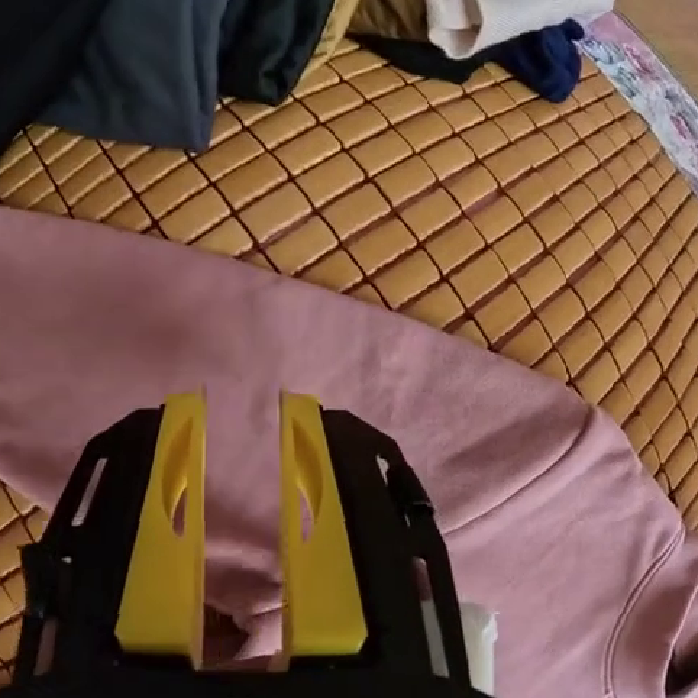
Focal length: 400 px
viewer distance to the surface at column 419, row 694: 1.7 in
excess range of the surface at column 362, row 409 relative to the surface at column 230, row 695: 6.7 in
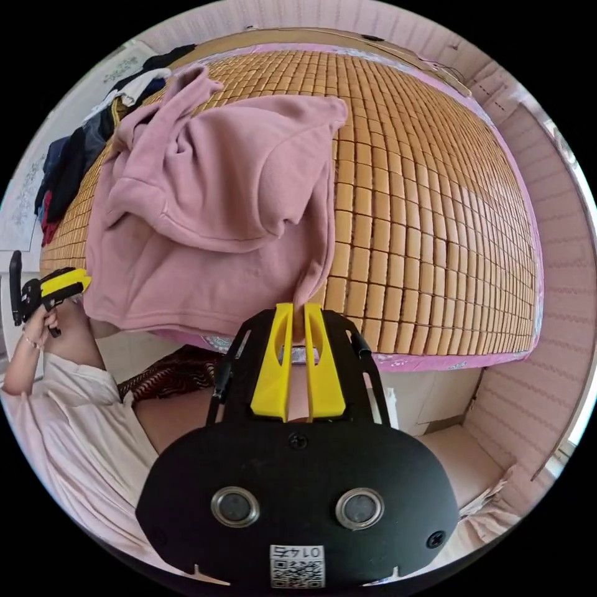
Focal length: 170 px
viewer distance to the surface at column 385, row 176: 6.7 in
excess range of the surface at column 431, row 183 relative to the surface at column 344, row 383: 4.1 in
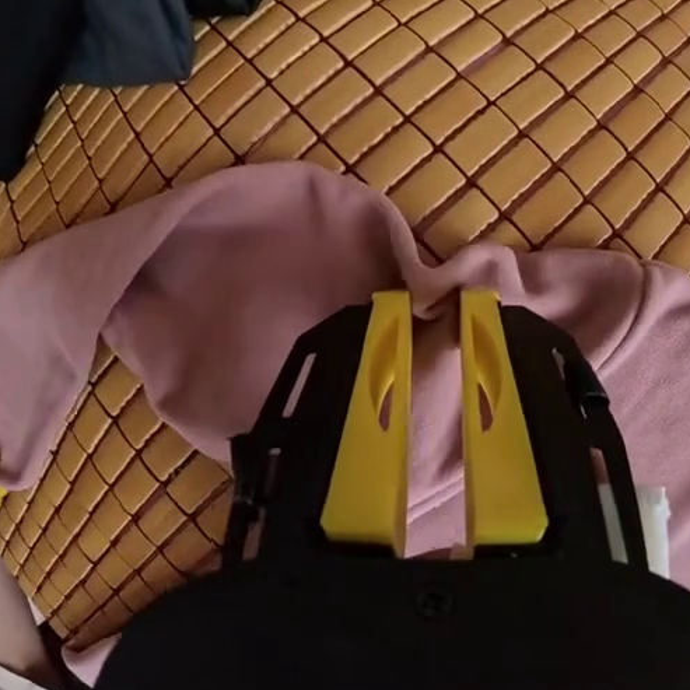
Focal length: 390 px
viewer distance to the surface at column 209, row 463: 8.3 in
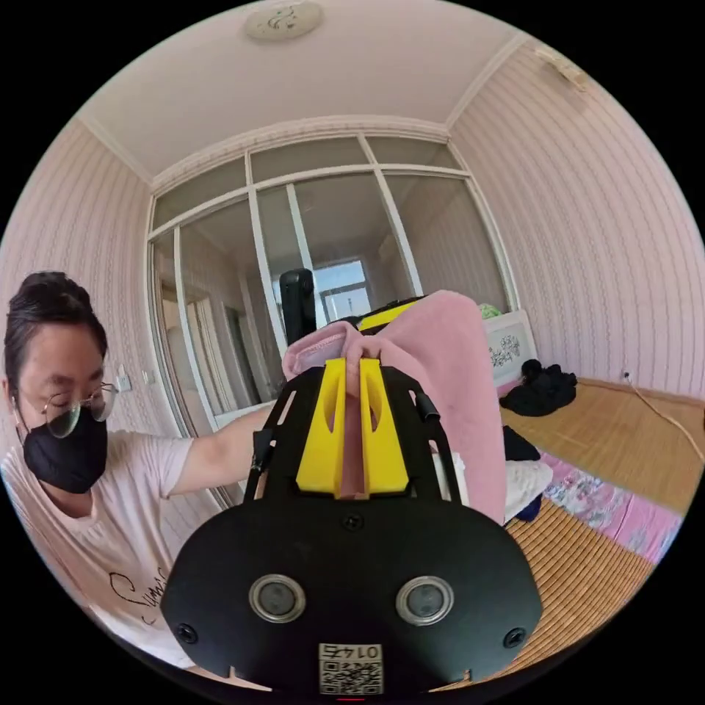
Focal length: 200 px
viewer distance to the surface at column 295, row 504: 1.9 in
